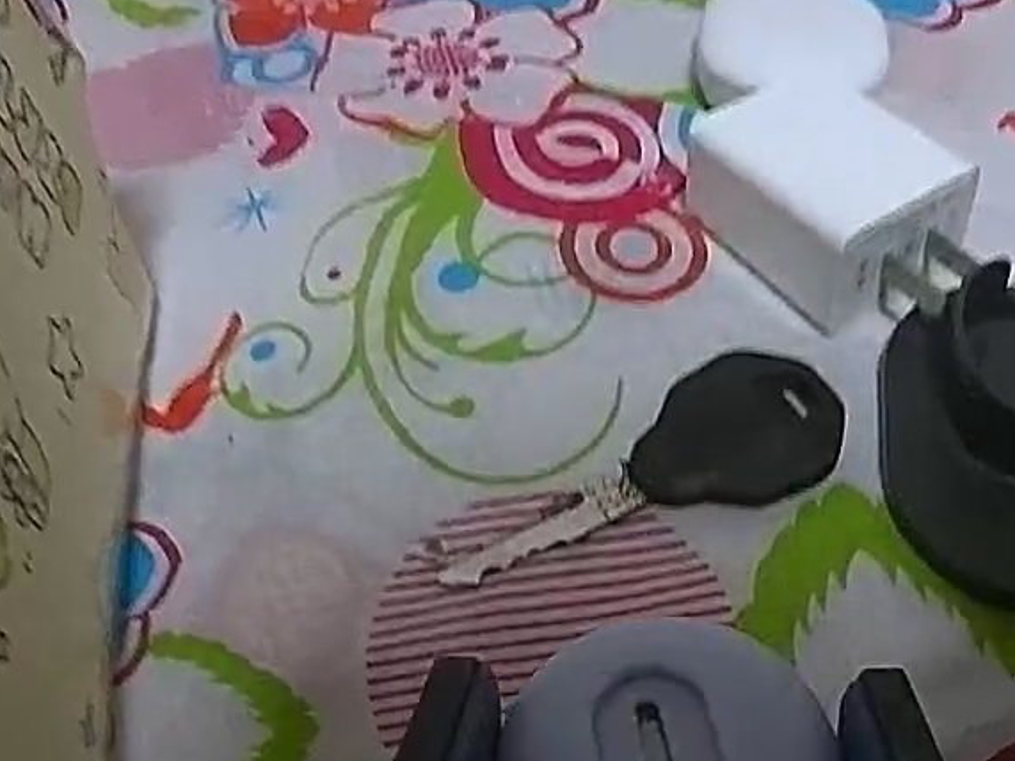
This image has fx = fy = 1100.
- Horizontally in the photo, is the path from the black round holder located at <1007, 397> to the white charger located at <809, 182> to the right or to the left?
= left
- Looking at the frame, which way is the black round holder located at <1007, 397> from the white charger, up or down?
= down
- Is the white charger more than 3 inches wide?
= No
